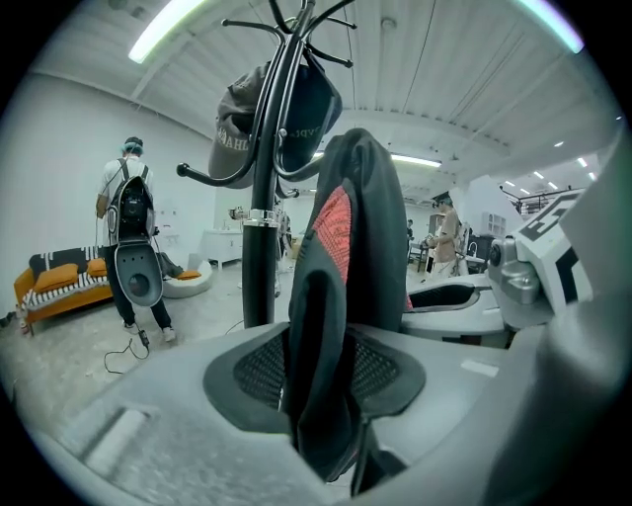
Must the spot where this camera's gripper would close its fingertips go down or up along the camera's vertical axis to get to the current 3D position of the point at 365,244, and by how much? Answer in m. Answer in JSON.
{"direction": "up", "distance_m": 0.058}

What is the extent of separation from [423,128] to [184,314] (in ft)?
13.607

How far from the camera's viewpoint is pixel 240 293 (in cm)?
202.5

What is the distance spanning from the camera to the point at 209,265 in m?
2.217

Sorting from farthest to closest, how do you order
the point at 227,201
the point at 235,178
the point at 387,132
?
the point at 227,201, the point at 387,132, the point at 235,178

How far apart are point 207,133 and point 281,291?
335.7cm

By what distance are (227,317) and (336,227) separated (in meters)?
1.801

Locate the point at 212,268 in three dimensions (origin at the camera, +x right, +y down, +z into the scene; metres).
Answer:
(-2.199, 0.390, 2.834)

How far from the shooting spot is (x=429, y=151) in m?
2.335

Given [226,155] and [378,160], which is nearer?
[378,160]

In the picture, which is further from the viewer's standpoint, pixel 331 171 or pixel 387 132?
pixel 387 132

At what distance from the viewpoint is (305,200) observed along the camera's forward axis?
511.4cm

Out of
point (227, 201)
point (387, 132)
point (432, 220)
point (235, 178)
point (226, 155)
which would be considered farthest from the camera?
point (432, 220)

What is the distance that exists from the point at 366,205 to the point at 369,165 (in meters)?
0.035

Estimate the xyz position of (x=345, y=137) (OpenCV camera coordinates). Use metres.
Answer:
(0.027, -0.100, 0.113)

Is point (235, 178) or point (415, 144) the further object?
point (415, 144)

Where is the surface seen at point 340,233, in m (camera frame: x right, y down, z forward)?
(0.017, -0.011, 0.099)

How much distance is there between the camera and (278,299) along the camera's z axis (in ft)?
6.562

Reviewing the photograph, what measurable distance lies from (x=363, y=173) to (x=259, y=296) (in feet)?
0.662

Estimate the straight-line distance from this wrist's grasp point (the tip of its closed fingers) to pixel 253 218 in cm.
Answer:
15.4

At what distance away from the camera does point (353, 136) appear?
113 mm

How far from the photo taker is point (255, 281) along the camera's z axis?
20.0 centimetres

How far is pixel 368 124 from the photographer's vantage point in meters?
2.005

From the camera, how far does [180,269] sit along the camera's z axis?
67.97 inches

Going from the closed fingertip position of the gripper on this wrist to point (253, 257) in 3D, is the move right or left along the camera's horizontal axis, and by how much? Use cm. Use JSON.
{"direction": "left", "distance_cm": 9.3}

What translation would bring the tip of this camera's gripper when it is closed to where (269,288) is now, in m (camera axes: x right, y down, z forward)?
(-0.076, 0.003, 0.101)

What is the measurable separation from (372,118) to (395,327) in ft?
9.124
